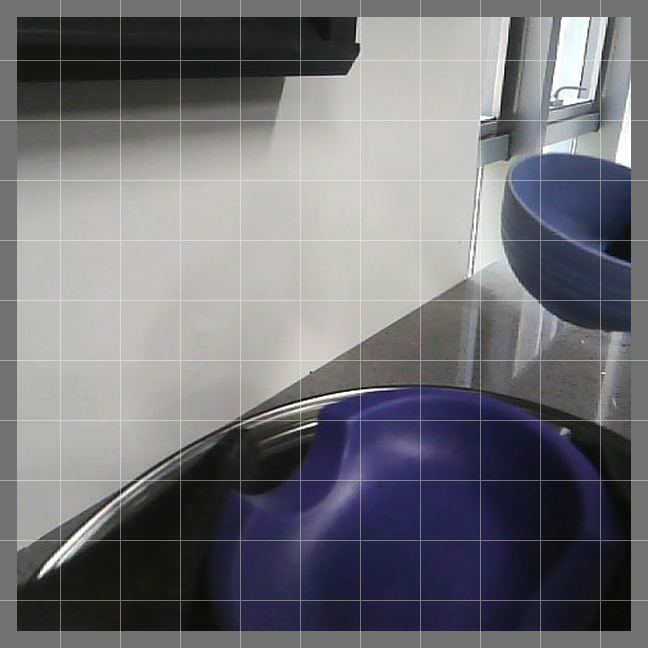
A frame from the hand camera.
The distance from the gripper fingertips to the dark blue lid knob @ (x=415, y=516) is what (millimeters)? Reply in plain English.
The gap between the jaw tips and the dark blue lid knob @ (x=415, y=516) is about 21 millimeters.
